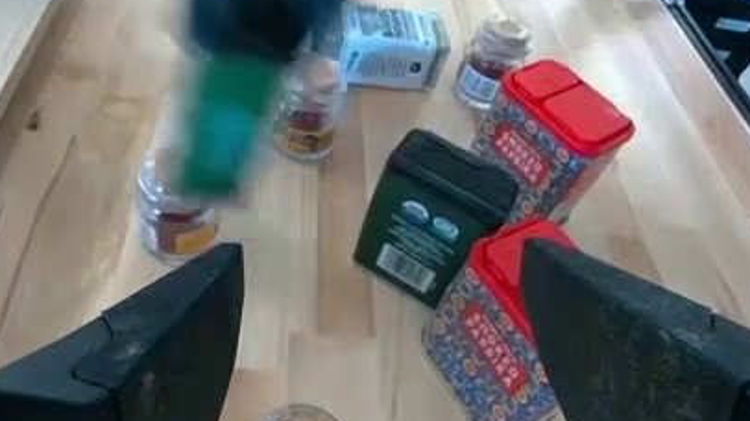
### Suppose the planner flips the frame vertically. Which side, left or right, holds the small jar at (499, 47)? Format: JSON
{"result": "right"}

### In the camera image, which side of the small jar at (499, 47), right or left, is the one farther from the gripper? Format: JSON
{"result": "right"}

